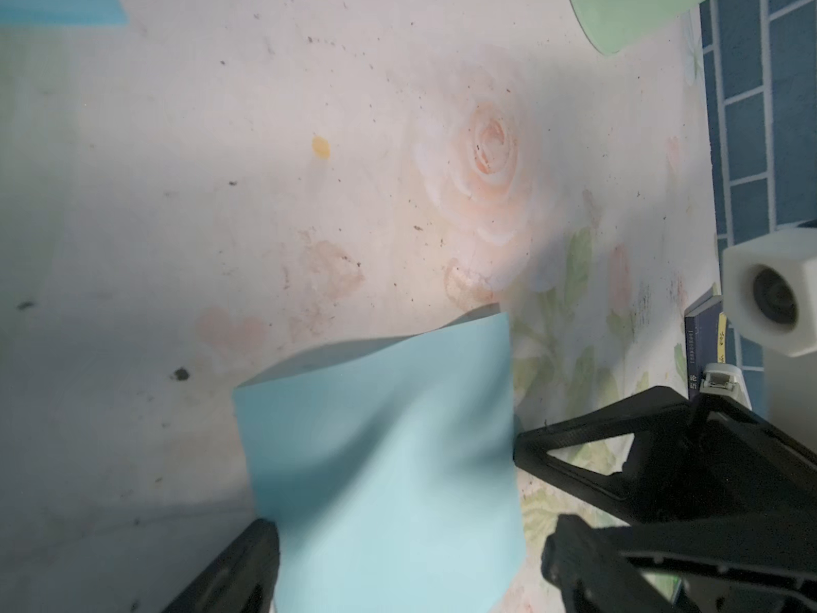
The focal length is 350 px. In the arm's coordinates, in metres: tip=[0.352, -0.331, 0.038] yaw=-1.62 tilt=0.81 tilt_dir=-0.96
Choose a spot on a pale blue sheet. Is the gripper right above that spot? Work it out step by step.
Pale blue sheet: at (377, 440)
Spot straight below the gripper: (365, 487)
Gap right in the image ≈ 0.004 m
Gap up in the image ≈ 0.014 m
Image right, in the arm's axes = (cos(yaw), sin(yaw)) = (cos(-1.62), sin(-1.62)) = (-0.049, -0.999)
Image up, in the arm's axes = (-sin(yaw), cos(yaw)) = (0.999, -0.049)
Move = gap right · image right + gap up · image up = 0.004 · (-0.049, -0.999) + 0.014 · (0.999, -0.049) = (0.014, -0.005) m
New position = tip + move = (0.352, -0.331) + (0.014, -0.005) = (0.366, -0.336) m
Distance to move = √(0.014² + (-0.005)²) = 0.015 m
Lined up (within 0.02 m)? 0.015 < 0.02, so yes
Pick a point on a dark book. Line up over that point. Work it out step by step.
Dark book: at (706, 318)
Spot straight below the gripper: (365, 487)
Gap right in the image ≈ 0.424 m
Gap up in the image ≈ 0.055 m
Image right, in the arm's axes = (cos(yaw), sin(yaw)) = (cos(-1.62), sin(-1.62)) = (-0.049, -0.999)
Image up, in the arm's axes = (-sin(yaw), cos(yaw)) = (0.999, -0.049)
Move = gap right · image right + gap up · image up = 0.424 · (-0.049, -0.999) + 0.055 · (0.999, -0.049) = (0.034, -0.426) m
New position = tip + move = (0.352, -0.331) + (0.034, -0.426) = (0.386, -0.757) m
Distance to move = √(0.034² + (-0.426)²) = 0.427 m
Lined up before moving (within 0.02 m)? 0.427 ≥ 0.02, so no
